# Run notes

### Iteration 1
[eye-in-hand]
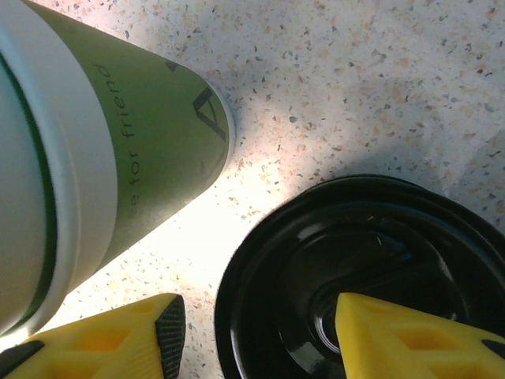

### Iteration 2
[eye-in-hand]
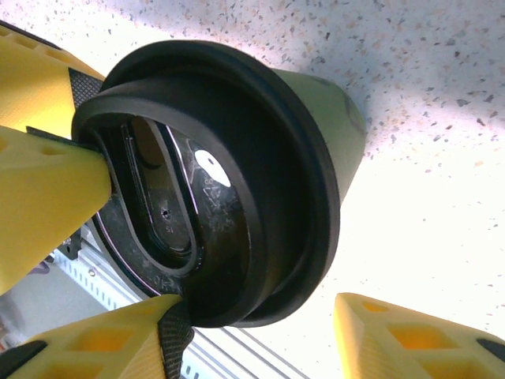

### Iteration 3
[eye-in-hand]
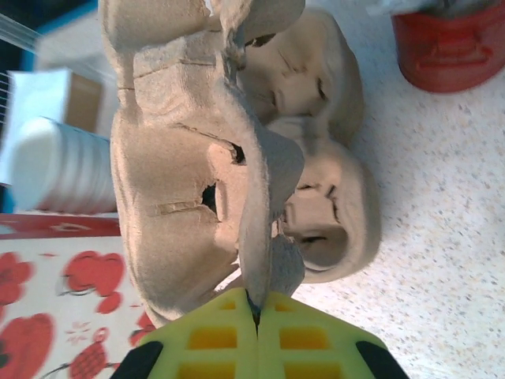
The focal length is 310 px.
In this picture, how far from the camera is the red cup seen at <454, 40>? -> 19.1 cm.
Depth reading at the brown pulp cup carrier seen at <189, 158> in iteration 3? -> 13.3 cm.
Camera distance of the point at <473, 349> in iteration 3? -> 24.2 cm.
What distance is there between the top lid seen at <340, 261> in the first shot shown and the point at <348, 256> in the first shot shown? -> 0.4 cm.
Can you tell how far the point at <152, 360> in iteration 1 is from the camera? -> 6.8 cm.
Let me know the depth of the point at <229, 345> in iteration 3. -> 6.9 cm.
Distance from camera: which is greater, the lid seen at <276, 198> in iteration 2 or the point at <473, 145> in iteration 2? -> The point at <473, 145> in iteration 2.
